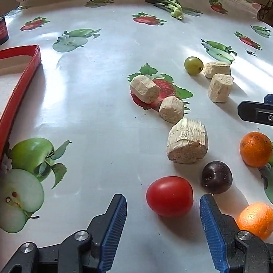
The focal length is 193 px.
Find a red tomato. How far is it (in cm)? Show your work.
Pixel: (169, 196)
Edge pixels: (146, 198), (193, 194)
Apparent span = √((193 − 146)² + (198 − 194)²) = 47 px
True span ≈ 3.4 cm
Depth = focal length × true span ÷ apparent span = 193 × 3.4 ÷ 47 = 14.0 cm
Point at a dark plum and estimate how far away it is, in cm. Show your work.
Pixel: (217, 177)
Edge pixels: (201, 174), (232, 181)
Apparent span = √((232 − 201)² + (181 − 174)²) = 32 px
True span ≈ 2.7 cm
Depth = focal length × true span ÷ apparent span = 193 × 2.7 ÷ 32 = 16.3 cm
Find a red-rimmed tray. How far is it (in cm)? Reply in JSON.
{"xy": [0, 138], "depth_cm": 12.7}
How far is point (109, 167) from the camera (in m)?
0.16
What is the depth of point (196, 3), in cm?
52.2
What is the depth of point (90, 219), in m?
0.13
